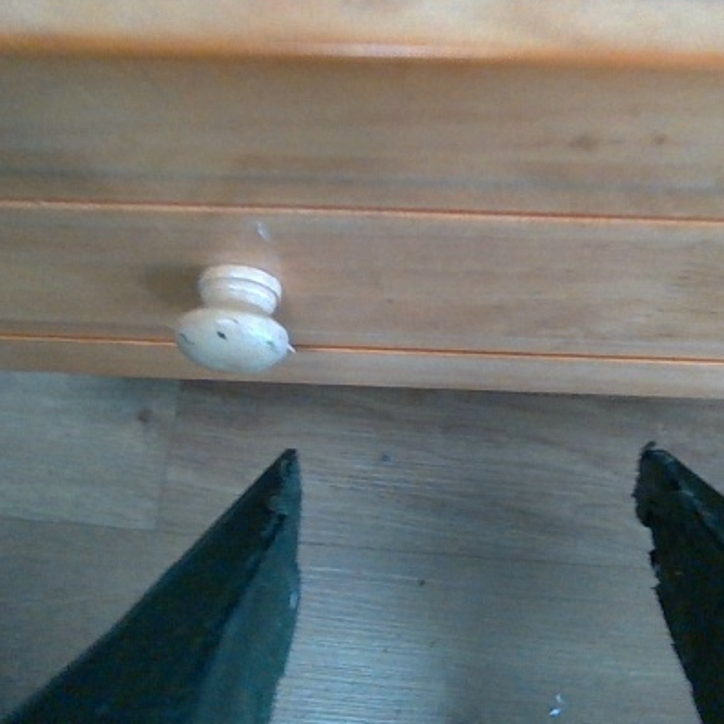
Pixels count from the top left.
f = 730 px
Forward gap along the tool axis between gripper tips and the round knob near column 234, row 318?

5 centimeters

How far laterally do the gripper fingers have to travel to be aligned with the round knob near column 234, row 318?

left 4 centimeters

